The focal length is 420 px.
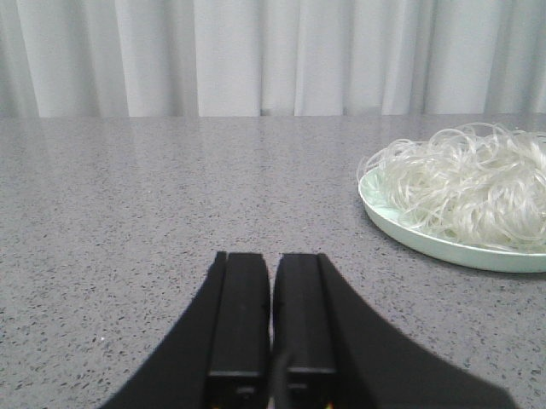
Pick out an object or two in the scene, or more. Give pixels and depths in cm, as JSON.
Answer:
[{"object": "plate", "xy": [426, 242], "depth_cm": 28.1}]

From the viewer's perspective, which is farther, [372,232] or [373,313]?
[372,232]

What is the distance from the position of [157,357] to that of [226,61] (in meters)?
0.66

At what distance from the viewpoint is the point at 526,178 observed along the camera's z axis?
26.3 cm

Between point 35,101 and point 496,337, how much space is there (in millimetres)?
767

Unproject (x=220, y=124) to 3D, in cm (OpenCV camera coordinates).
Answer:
(-8.5, -9.7, 66.6)

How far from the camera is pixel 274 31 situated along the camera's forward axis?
0.69 m

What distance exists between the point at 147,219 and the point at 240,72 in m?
0.40

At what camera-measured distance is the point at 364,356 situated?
0.228ft

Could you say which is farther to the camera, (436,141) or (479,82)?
(479,82)

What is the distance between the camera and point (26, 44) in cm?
67.5

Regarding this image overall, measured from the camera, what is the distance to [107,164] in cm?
49.6

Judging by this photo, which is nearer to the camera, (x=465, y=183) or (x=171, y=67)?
(x=465, y=183)

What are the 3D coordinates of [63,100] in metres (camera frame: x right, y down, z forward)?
(-0.359, -0.146, 0.720)

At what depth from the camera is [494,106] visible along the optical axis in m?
0.72

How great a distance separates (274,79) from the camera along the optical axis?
714 mm

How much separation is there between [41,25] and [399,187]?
62.4 centimetres

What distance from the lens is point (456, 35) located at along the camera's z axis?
0.68 meters
